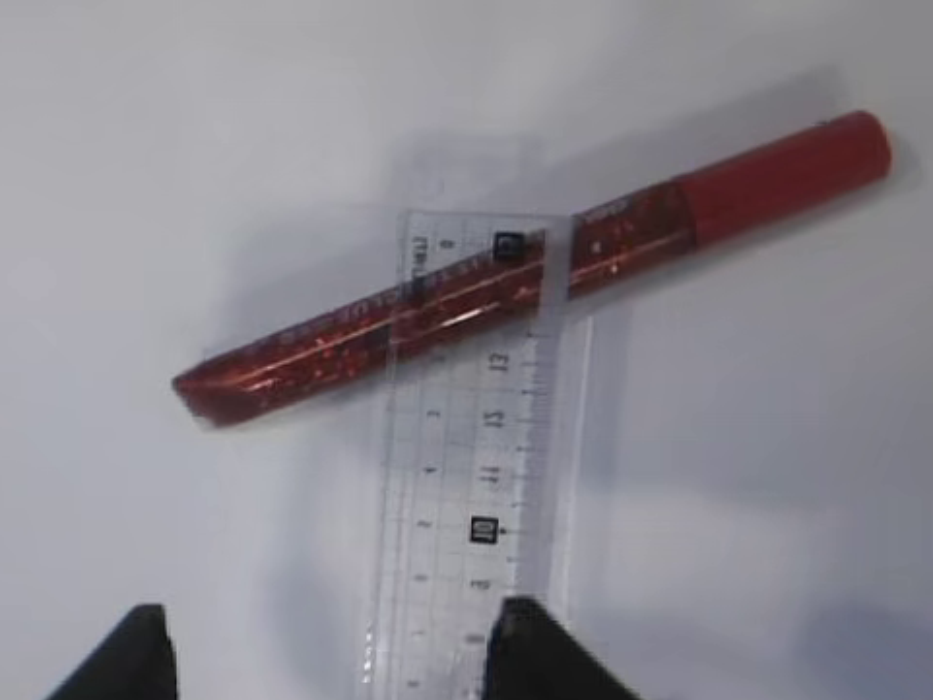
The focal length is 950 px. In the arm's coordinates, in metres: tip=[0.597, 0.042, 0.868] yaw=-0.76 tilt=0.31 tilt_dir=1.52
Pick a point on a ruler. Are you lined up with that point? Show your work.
Ruler: pixel (482, 415)
Spot straight below the gripper: (383, 502)
Gap right in the picture ≈ 0.017 m
Gap up in the picture ≈ 0.017 m
Picture right, in the arm's axes = (cos(yaw), sin(yaw)) = (cos(-0.76), sin(-0.76)) = (0.725, -0.689)
Picture up, in the arm's axes = (-sin(yaw), cos(yaw)) = (0.689, 0.725)
Move = gap right * picture right + gap up * picture up = 0.017 * (0.725, -0.689) + 0.017 * (0.689, 0.725) = (0.024, 0.001) m
Target = tip + move = (0.597, 0.042) + (0.024, 0.001) = (0.621, 0.043) m
Length of the move = sqrt(0.024^2 + 0.001^2) = 0.024 m
Lined up (within 0.02 m)? 0.024 >= 0.02, so no
